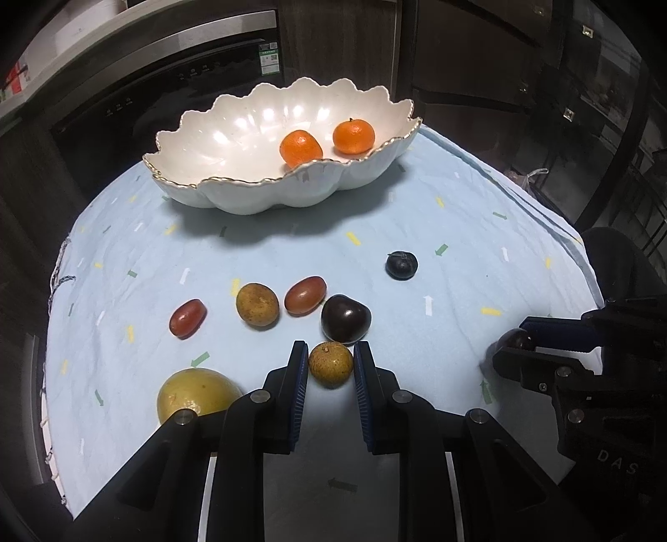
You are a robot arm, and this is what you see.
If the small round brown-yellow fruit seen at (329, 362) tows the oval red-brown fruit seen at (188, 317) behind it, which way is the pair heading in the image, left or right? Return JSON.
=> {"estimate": "right"}
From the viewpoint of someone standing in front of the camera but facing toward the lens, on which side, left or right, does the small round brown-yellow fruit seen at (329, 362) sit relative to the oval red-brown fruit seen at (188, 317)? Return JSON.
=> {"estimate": "left"}
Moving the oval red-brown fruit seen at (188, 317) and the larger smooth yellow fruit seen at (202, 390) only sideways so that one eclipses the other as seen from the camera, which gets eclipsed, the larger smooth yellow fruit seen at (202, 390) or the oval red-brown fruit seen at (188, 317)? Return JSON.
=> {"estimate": "the oval red-brown fruit"}
